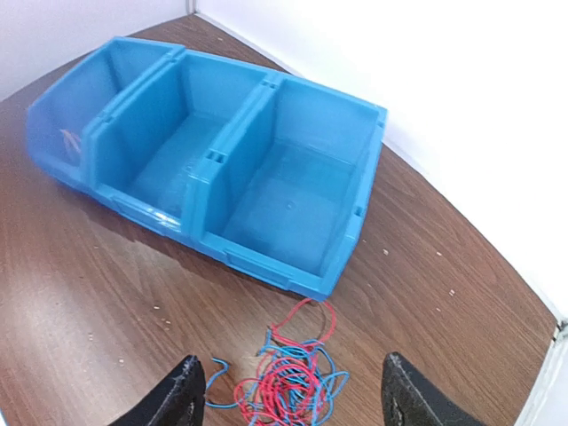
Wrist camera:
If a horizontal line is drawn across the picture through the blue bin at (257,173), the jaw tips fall below it.
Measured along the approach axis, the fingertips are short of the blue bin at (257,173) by 33.9 centimeters.
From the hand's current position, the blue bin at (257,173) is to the left.
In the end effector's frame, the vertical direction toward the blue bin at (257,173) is down.
